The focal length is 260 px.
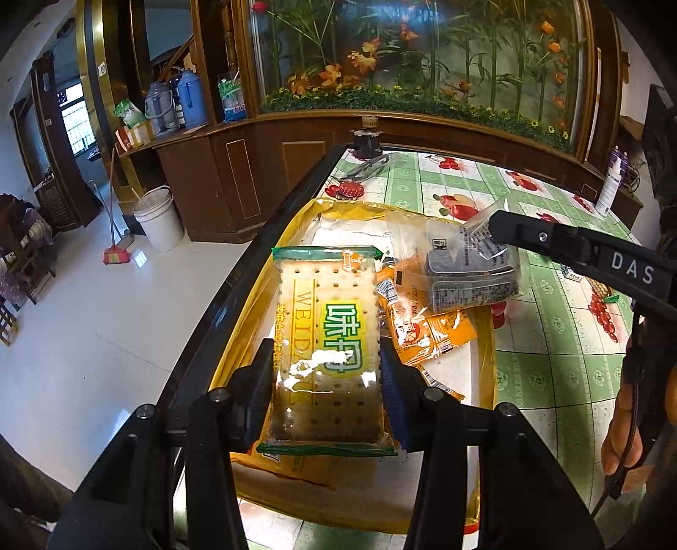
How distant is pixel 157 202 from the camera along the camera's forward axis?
4.748ft

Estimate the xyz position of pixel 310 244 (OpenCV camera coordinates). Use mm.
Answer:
(-17, -38, 300)

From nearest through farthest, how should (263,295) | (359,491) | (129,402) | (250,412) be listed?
(250,412), (359,491), (263,295), (129,402)

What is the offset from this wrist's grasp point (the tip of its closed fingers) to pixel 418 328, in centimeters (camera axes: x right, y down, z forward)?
(6.7, 0.2, 4.6)

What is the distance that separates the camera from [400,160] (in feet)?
1.646

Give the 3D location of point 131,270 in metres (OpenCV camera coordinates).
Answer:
(-1.380, -0.049, 1.484)

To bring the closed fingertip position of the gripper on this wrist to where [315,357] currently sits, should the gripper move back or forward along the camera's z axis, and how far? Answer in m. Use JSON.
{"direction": "back", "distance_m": 0.026}

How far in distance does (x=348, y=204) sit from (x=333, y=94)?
1069mm

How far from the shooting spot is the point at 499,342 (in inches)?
7.87

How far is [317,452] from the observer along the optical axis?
0.086 metres

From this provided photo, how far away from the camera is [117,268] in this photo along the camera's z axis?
151.3cm

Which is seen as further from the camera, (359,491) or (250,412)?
(359,491)

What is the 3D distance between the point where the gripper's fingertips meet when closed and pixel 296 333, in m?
0.026

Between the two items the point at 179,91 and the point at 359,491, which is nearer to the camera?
the point at 359,491

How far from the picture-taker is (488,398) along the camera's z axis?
14.2cm

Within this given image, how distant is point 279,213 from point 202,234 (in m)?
1.410

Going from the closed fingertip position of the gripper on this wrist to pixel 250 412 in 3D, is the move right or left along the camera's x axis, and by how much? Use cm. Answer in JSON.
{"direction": "left", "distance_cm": 2.3}

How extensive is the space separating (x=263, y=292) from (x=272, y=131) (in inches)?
48.44

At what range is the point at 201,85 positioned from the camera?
3.260 feet

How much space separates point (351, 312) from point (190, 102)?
5.030 feet

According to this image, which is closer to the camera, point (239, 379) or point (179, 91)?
point (239, 379)

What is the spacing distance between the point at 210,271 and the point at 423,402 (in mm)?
1509

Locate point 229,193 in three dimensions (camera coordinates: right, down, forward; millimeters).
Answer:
(-534, -465, 1329)

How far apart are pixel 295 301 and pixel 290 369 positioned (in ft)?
0.102

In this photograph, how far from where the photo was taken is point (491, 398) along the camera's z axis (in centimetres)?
13.9

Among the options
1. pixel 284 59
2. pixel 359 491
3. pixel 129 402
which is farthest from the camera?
pixel 284 59

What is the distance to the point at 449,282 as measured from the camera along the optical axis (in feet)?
0.500
